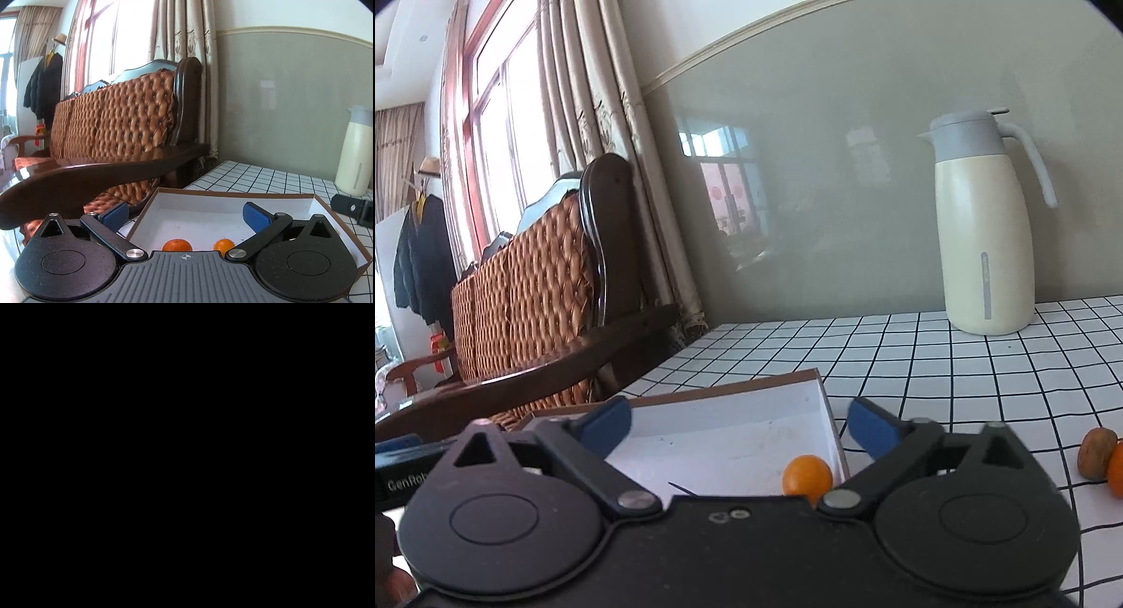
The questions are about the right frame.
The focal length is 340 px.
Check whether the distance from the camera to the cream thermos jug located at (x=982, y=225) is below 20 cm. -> no
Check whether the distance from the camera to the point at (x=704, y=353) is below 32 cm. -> no
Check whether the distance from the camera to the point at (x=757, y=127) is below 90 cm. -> yes
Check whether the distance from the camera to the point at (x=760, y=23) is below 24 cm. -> no
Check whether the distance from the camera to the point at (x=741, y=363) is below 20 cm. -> no
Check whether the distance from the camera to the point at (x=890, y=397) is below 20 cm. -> no
